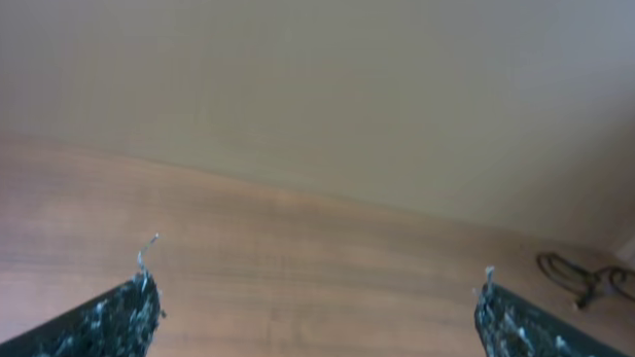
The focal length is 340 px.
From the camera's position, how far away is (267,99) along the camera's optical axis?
0.573 m

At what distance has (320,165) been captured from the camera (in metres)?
0.651

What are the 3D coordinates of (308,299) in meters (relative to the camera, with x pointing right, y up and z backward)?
(-0.012, -0.163, -0.447)

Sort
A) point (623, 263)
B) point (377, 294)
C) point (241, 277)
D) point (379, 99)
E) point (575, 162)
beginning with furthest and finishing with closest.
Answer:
1. point (623, 263)
2. point (575, 162)
3. point (379, 99)
4. point (377, 294)
5. point (241, 277)

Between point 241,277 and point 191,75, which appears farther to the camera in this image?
point 191,75

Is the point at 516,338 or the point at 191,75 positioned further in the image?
the point at 191,75

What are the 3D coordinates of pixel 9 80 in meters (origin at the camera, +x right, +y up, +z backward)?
(-0.470, 0.149, -0.512)

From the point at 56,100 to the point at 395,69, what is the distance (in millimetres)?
557

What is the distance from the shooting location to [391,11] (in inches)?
20.70

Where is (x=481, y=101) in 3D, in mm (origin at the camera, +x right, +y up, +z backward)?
(309, 146, -622)

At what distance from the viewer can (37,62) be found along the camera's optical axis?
504 millimetres

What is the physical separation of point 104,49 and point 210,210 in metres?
0.291

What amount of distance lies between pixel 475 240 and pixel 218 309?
0.565 metres

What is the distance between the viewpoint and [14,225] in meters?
0.412

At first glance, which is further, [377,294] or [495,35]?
[495,35]

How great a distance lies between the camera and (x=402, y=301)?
495 mm

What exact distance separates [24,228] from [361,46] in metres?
0.533

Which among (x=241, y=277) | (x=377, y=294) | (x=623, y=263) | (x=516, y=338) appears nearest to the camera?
(x=516, y=338)

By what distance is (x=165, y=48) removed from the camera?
20.28 inches

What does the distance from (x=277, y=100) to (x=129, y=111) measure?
0.246 metres

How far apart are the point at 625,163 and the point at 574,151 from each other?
0.147 m

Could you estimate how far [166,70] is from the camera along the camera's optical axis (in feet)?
1.741

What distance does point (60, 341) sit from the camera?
62mm
